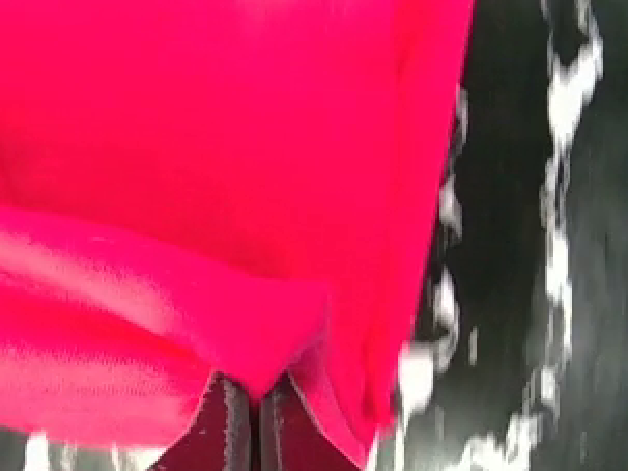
Measured from the camera, the farther of the spot at pixel <568, 252> and the spot at pixel <17, 467> is the spot at pixel <17, 467>.
In camera coordinates, the spot at pixel <1, 77> has a depth of 306 millimeters.
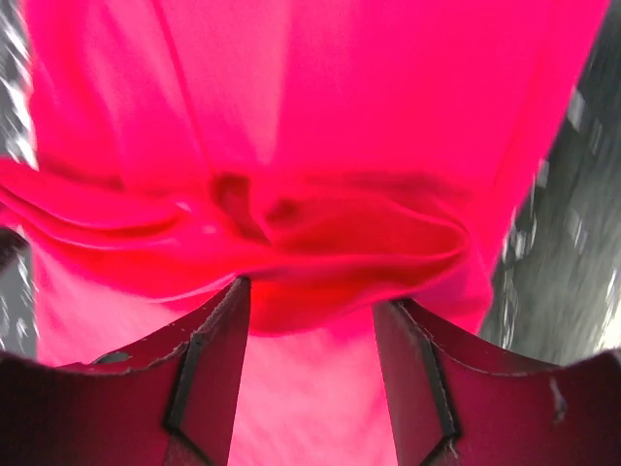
Measured from the camera, the farther of the spot at pixel <441, 132> and the spot at pixel <34, 87> is the spot at pixel <34, 87>.
In camera coordinates, the spot at pixel <62, 240> has a depth of 179 millimeters.
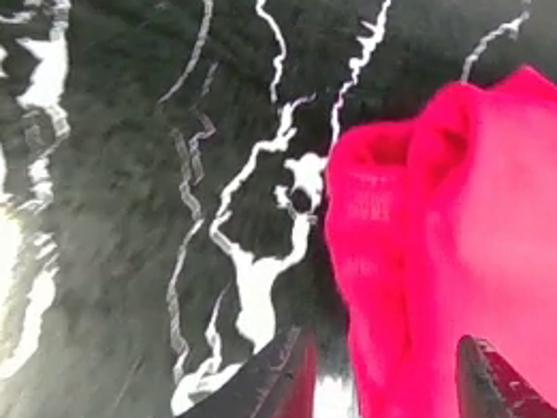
In camera coordinates, the spot at pixel <214, 382> has a depth of 213 millimeters.
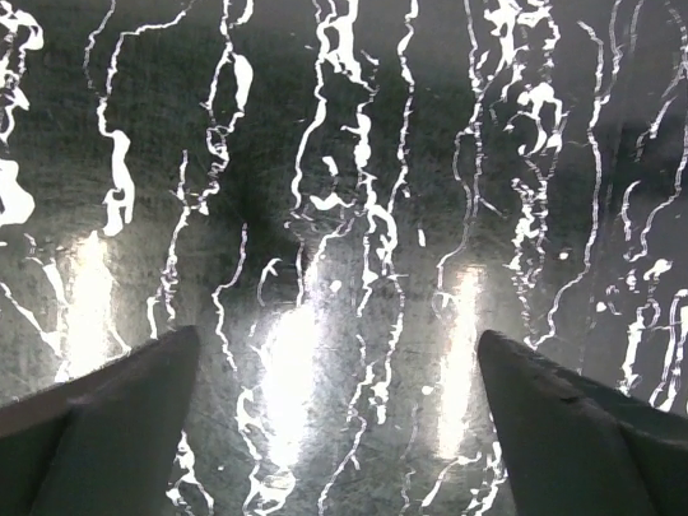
In camera coordinates, the spot at pixel <125, 347> has a depth of 260 millimeters.
